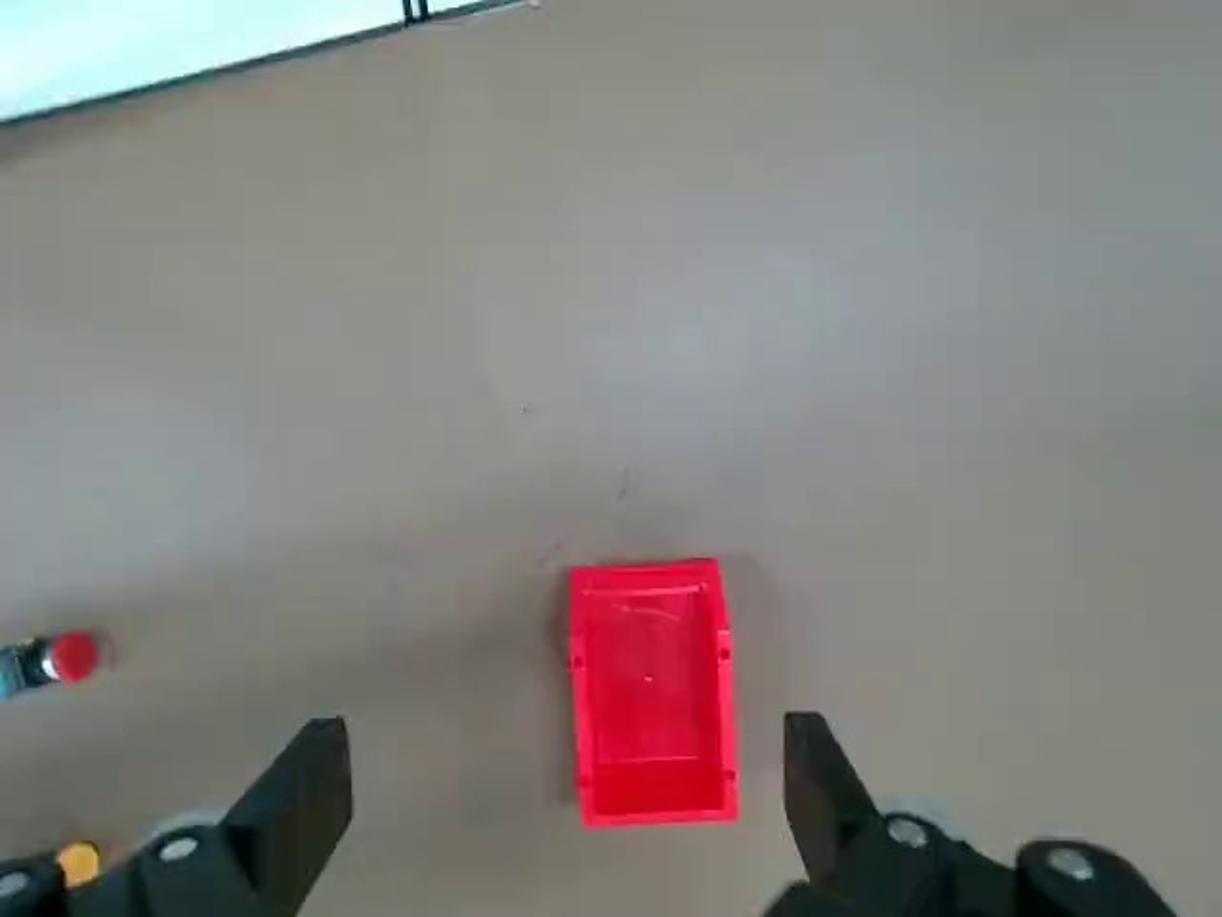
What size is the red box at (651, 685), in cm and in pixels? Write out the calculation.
Actual size ~ 18.2 cm
Edge pixels: (646, 564), (657, 823)
Size in the image = sqrt((657 - 646)**2 + (823 - 564)**2) = 259 px
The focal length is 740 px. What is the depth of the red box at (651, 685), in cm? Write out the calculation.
Distance from the camera = focal length * actual size / size in the image = 740 * 18.2 / 259 = 52.0 cm
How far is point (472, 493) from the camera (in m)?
0.578
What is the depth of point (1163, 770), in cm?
57.6
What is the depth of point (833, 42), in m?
0.548
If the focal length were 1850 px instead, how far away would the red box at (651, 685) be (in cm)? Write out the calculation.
Distance from the camera = focal length * actual size / size in the image = 1850 * 18.2 / 259 = 130.0 cm
